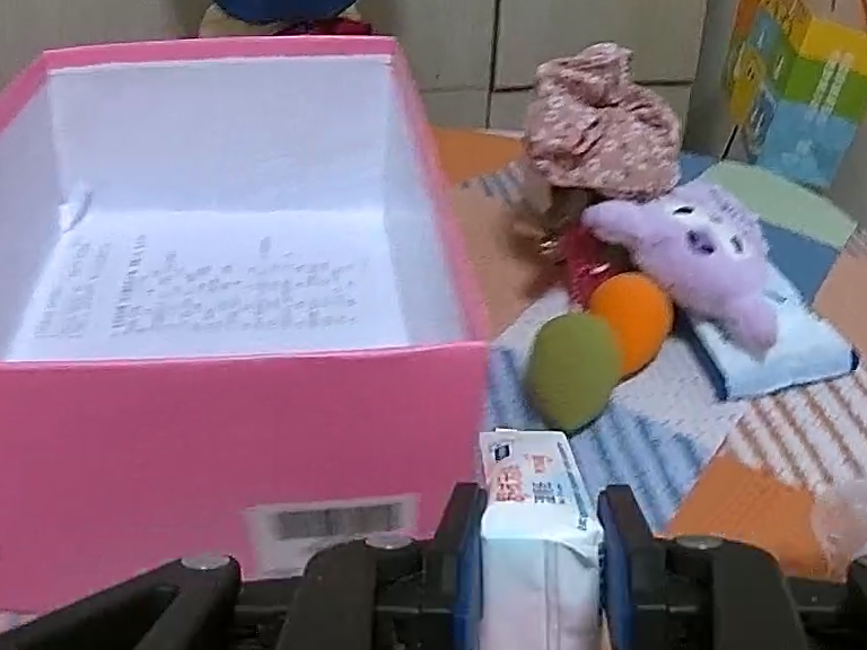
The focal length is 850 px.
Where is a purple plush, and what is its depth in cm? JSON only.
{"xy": [708, 261], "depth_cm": 39.4}
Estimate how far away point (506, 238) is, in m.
0.50
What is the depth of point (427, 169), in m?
0.32
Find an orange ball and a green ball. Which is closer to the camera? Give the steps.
Orange ball: at (631, 319), depth: about 39.1 cm
Green ball: at (578, 374), depth: about 35.5 cm
Compare the depths: 35.5 < 39.1
Closer to the camera: green ball
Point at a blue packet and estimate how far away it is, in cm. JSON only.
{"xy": [787, 362], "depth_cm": 39.7}
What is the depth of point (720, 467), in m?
0.35
